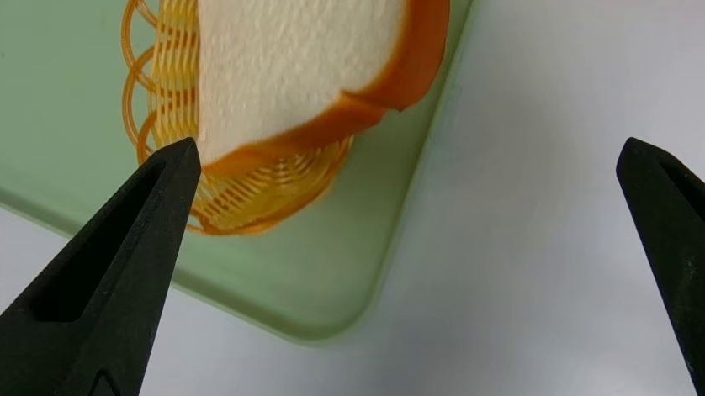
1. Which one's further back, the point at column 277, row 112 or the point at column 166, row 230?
the point at column 277, row 112
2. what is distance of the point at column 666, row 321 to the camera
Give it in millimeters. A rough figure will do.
224 millimetres
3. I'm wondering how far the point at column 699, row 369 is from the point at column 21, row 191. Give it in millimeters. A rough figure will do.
359 millimetres
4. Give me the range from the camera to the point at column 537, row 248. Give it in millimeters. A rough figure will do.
242 millimetres
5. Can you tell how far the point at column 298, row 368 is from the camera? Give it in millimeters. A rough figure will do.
270 millimetres
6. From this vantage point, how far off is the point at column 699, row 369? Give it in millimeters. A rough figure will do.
88 millimetres
